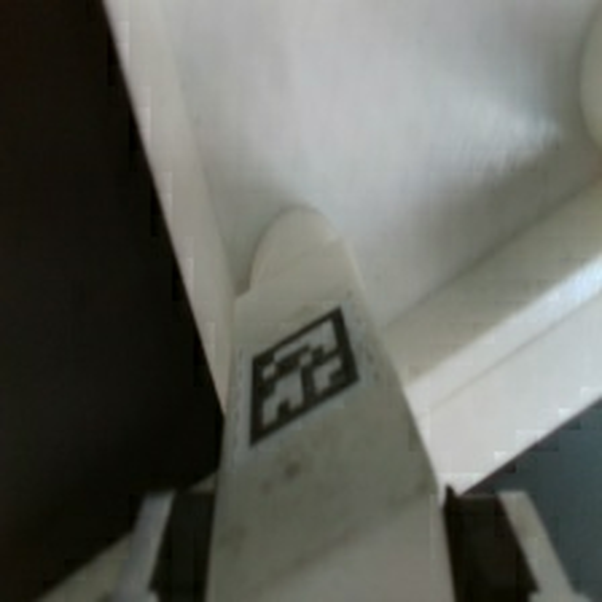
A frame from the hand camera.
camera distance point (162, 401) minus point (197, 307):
32mm
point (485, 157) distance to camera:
139mm
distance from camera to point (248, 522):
63mm
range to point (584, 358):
128mm
